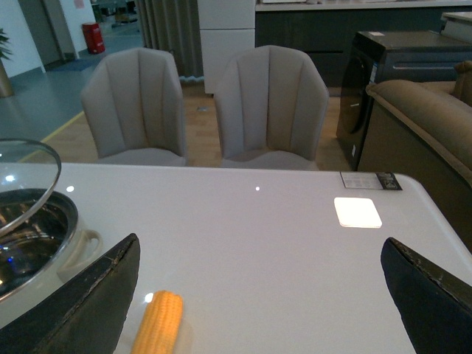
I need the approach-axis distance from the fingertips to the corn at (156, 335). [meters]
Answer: Around 0.139 meters
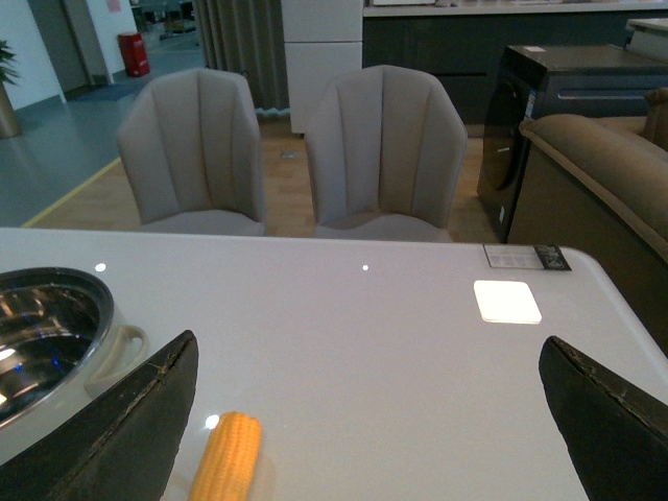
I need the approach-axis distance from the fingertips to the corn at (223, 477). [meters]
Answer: Around 0.138 meters
